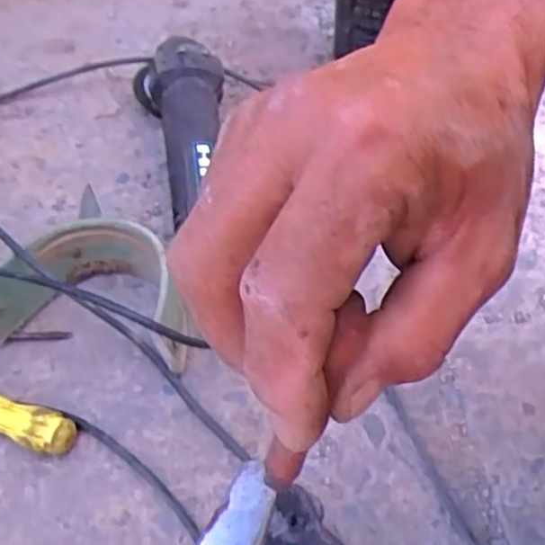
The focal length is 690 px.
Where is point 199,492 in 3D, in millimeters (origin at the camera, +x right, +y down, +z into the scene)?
(-53, 160, 511)

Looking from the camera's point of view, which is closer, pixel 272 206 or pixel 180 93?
pixel 272 206

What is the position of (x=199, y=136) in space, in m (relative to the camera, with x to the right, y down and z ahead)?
(-0.068, -0.126, 0.641)

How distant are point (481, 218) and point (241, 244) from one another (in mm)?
66

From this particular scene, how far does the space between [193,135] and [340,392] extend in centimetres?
48.4

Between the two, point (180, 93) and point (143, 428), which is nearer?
point (143, 428)

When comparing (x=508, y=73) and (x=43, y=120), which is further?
(x=43, y=120)

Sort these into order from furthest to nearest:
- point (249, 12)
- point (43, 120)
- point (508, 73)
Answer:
point (249, 12) → point (43, 120) → point (508, 73)

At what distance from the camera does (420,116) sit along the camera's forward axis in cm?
17.2

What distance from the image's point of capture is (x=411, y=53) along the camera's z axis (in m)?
0.198

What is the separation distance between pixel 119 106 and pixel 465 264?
65.2cm

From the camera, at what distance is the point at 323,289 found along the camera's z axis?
16.2 centimetres

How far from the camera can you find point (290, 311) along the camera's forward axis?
6.39 inches

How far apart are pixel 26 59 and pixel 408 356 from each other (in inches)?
30.91

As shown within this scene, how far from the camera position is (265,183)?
0.176 m

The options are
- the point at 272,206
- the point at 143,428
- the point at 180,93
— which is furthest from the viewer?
the point at 180,93

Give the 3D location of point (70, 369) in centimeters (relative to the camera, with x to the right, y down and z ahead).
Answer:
(-16.6, 8.0, 57.5)

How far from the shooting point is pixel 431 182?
0.565ft

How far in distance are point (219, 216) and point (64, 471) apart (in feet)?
1.331

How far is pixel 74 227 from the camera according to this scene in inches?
22.91

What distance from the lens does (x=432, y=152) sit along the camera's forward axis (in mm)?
170

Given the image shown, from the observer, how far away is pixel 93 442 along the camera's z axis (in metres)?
0.532

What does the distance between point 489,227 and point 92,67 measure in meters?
0.702
